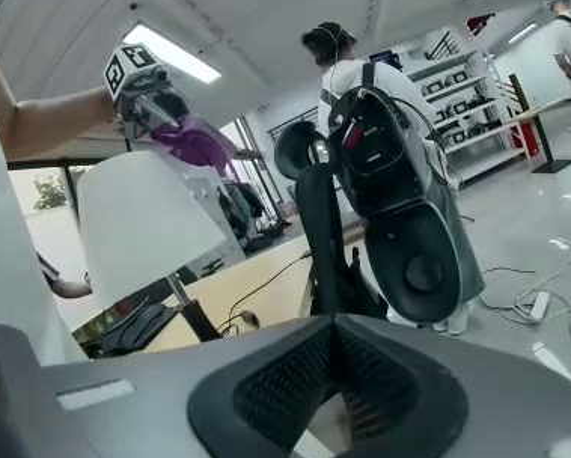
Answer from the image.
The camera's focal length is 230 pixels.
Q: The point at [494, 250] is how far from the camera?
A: 119 centimetres
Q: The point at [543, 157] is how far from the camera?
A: 176 centimetres
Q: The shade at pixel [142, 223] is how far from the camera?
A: 26 centimetres
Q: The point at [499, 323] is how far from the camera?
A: 76 centimetres
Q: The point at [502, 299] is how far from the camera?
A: 85 centimetres
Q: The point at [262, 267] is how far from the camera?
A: 95 centimetres
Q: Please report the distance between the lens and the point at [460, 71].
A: 214 centimetres
